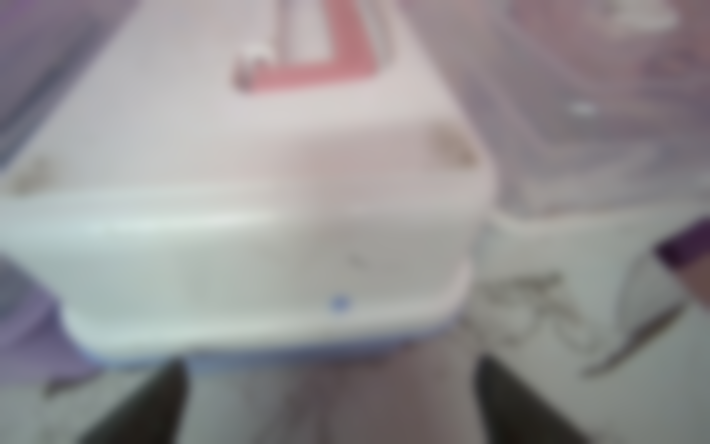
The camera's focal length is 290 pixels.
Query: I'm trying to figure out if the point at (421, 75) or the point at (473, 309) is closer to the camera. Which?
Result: The point at (421, 75)
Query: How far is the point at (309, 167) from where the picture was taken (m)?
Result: About 0.08 m
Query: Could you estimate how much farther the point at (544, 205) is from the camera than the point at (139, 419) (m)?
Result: About 0.07 m
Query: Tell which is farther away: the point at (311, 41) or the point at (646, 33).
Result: The point at (646, 33)
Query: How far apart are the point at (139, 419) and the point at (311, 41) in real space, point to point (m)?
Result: About 0.14 m
